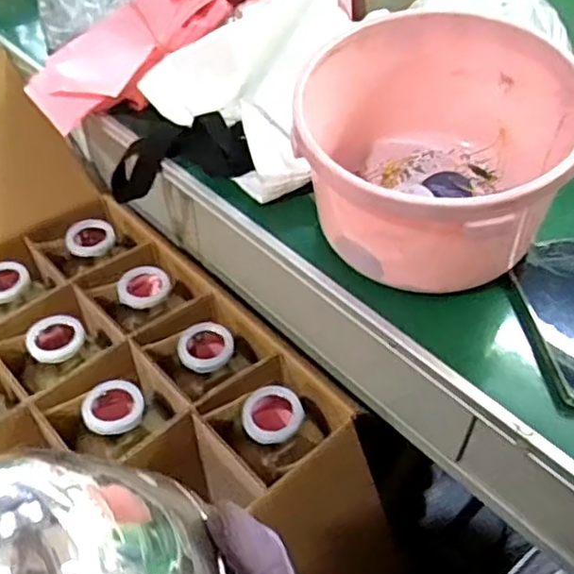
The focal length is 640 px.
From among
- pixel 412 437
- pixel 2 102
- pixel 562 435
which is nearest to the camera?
pixel 562 435

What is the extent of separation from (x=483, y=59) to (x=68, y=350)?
1.631 feet

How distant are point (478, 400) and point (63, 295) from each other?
51.3 cm

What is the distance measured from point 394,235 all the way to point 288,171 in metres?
0.168

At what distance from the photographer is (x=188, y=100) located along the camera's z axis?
689 mm

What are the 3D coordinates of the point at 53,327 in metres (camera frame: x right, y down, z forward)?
(-0.252, 0.043, 0.700)

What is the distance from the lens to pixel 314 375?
65.6 centimetres

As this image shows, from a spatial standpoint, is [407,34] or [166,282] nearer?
[407,34]

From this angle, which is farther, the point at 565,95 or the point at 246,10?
the point at 246,10

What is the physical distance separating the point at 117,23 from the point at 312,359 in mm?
454

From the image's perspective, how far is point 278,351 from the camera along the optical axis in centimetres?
68.3

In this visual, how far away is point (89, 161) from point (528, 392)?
2.150ft

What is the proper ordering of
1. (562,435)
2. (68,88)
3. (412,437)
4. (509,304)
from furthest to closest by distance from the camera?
(68,88)
(412,437)
(509,304)
(562,435)

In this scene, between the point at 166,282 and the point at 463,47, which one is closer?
the point at 463,47

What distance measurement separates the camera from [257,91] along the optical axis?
0.659 metres

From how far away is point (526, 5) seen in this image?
26.56 inches

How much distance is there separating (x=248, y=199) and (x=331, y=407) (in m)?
0.224

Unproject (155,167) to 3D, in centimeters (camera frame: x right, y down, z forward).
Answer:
(-13.8, -12.5, 67.6)

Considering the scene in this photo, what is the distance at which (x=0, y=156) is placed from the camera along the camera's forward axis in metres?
0.807

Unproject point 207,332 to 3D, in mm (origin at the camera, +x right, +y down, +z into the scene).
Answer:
(-85, 49, 691)

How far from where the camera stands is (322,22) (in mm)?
693

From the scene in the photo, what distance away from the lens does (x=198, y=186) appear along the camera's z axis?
640 mm

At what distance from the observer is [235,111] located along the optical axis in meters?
0.670
